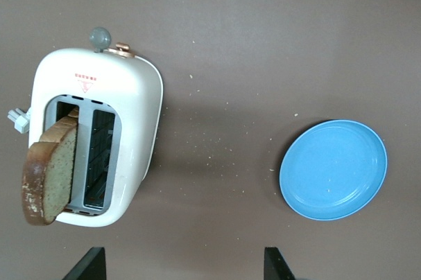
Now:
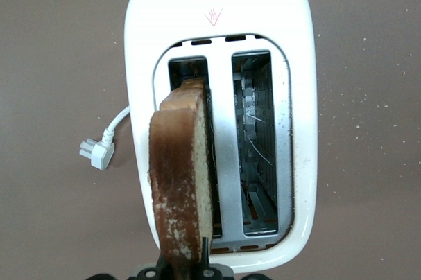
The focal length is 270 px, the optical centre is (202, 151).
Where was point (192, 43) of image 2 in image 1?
[72, 97]
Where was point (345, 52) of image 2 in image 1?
[212, 107]
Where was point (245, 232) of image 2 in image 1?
[85, 204]
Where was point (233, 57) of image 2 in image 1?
[95, 110]
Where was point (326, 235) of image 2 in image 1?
[172, 220]
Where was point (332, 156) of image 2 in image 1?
[188, 171]
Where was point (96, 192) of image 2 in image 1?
[15, 147]
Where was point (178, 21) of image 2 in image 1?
[65, 84]
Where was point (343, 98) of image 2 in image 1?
[204, 136]
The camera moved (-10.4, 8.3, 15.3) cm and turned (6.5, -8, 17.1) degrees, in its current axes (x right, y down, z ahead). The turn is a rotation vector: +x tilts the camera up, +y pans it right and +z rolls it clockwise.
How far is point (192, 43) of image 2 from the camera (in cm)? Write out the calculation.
Match in image 1: (72, 97)
Lens distortion: small
Corrected for the turn = (72, 97) rotated by (-6.5, 8, -17.1) degrees = (111, 162)
Disparity in y = 162 − 43 = 119 px
Pixels from centre = 162 − 151 = 11 px
Depth = (focal length × move down − pixels from centre × move ahead) ÷ disparity = (270 × 8.3 − 11 × 15.3) ÷ 119 = (2241 − 168.3) ÷ 119 = 2072.7 ÷ 119 = 17.4 cm
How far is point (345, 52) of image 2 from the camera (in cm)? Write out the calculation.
Match in image 1: (212, 107)
Lens distortion: small
Corrected for the turn = (212, 107) rotated by (-6.5, 8, -17.1) degrees = (240, 131)
Disparity in x = 240 − 345 = -105 px
Pixels from centre = 240 − 202 = 38 px
Depth = (focal length × move right − pixels from centre × move ahead) ÷ disparity = (270 × (-10.4) − 38 × 15.3) ÷ (-105) = (-2808 − 581.4) ÷ (-105) = -3389.4 ÷ (-105) = 32.3 cm
